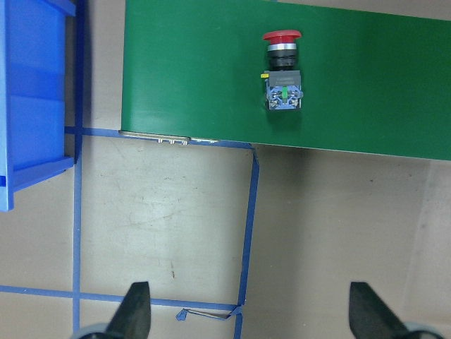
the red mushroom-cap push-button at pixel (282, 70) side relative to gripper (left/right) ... Right.
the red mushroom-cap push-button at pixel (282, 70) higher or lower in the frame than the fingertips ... Higher.
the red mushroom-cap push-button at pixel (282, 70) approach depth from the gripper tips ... 20.9 centimetres.
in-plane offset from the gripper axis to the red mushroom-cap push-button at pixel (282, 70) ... 4.5 centimetres right, 14.3 centimetres up.
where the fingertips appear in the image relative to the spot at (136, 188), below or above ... Below.
